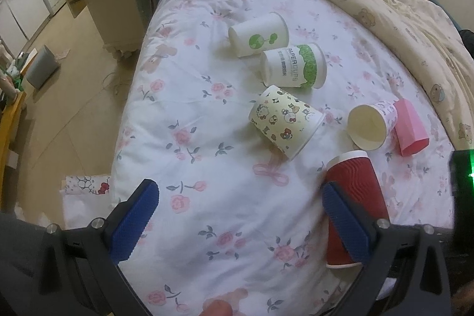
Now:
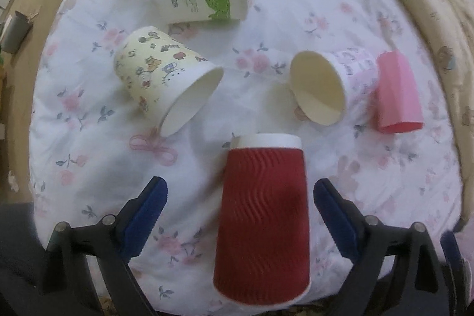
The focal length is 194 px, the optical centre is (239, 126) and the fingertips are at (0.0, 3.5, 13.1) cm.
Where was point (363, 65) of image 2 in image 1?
[389, 109]
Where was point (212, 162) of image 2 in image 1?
[313, 182]
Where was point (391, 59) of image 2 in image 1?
[401, 104]
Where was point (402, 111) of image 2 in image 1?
[414, 138]
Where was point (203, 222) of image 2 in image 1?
[311, 226]
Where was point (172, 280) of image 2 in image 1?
[282, 288]
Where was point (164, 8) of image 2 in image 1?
[275, 75]
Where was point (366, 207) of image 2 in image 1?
[403, 207]
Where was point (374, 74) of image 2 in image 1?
[396, 114]
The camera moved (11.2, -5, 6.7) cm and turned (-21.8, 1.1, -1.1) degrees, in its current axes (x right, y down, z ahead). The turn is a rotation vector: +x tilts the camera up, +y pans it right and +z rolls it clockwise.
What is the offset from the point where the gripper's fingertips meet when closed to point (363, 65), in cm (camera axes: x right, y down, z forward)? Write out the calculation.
Same point in image 1: (389, 109)
Lens distortion: too large to triangulate
Estimated depth ≈ 13.8 cm
Right of the camera ≈ 10.8 cm
Down from the camera ≈ -5.4 cm
From the fingertips = (right, down, depth) - fingertips = (10.8, -5.4, 13.8) - (0.0, 3.5, 13.1) = (10.8, -8.9, 0.7) cm
Is that point where the fingertips would close? no
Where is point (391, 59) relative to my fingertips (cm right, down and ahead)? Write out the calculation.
Same point in image 1: (401, 104)
Lens distortion: too large to triangulate
Estimated depth ≈ 17.6 cm
Right of the camera ≈ 19.0 cm
Down from the camera ≈ -8.4 cm
From the fingertips = (right, down, depth) - fingertips = (19.0, -8.4, 17.6) - (0.0, 3.5, 13.1) = (19.0, -11.9, 4.5) cm
Is that point where the fingertips would close? no
